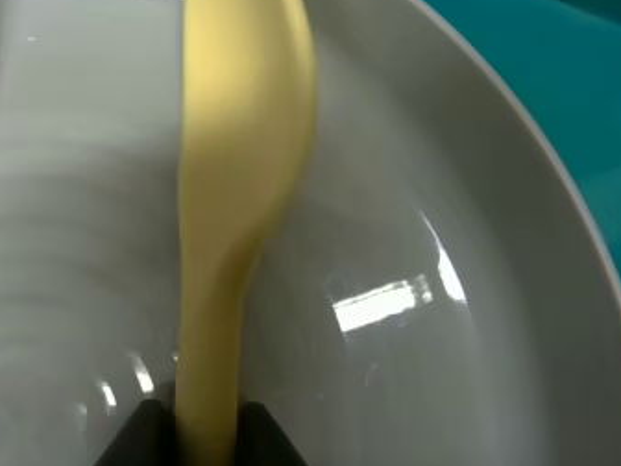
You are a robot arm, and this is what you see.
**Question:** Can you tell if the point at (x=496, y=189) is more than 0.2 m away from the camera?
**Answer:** No.

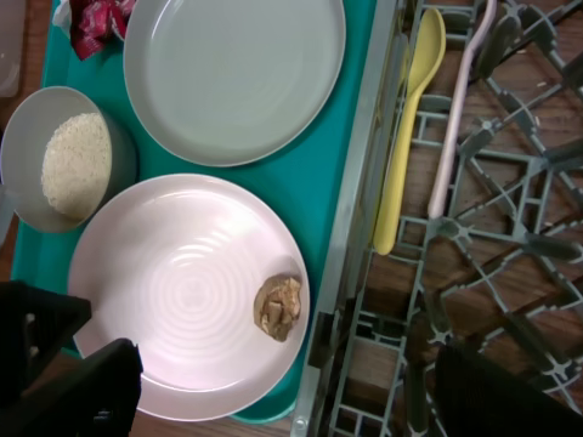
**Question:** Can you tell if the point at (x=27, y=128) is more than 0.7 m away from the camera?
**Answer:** No.

